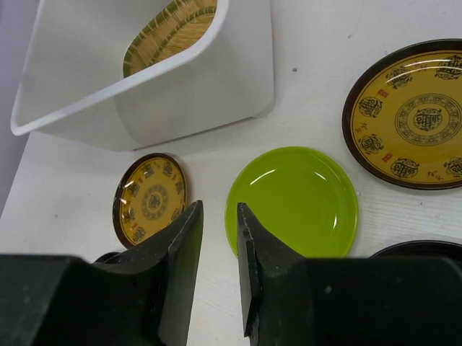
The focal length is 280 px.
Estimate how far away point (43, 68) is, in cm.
41.8
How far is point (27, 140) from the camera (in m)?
0.77
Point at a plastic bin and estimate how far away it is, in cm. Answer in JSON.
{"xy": [207, 75], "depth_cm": 25.7}
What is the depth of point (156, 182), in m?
0.44
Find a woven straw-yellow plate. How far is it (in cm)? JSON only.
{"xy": [182, 23], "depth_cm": 42.9}
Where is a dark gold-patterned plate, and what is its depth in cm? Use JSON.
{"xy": [401, 122], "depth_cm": 28.2}
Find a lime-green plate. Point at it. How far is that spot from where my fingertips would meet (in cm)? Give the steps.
Where the fingertips would meet: at (219, 208), depth ≈ 14.9 cm
Lime-green plate: at (300, 194), depth ≈ 31.3 cm
Forward = object depth − fingertip depth = 31.3 − 14.9 = 16.4 cm
Right of the fingertips ≈ 8.3 cm
Down from the fingertips ≈ 0.3 cm
Distance = √(forward² + right² + down²) = √(16.4² + 8.3² + 0.3²) = 18.4 cm
